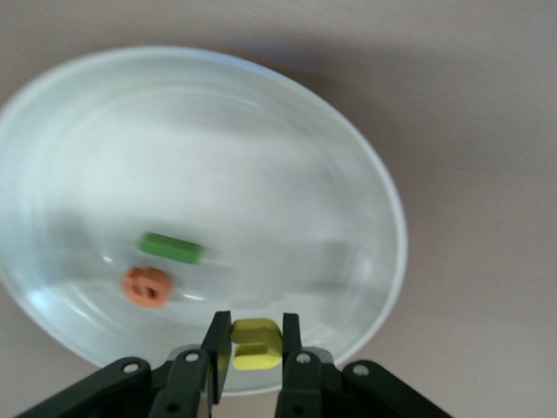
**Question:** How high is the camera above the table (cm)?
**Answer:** It's 15.3 cm up.

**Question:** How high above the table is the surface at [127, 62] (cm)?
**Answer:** It's 2.5 cm up.

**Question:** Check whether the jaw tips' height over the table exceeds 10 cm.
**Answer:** no

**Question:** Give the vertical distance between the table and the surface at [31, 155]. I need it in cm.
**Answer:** Its height is 1.8 cm.

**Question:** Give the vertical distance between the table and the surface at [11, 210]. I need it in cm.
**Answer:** Its height is 2.1 cm.

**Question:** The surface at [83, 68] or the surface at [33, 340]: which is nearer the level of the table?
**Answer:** It's the surface at [33, 340].

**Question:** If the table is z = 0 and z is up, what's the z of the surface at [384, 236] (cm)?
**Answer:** It's 1.9 cm up.

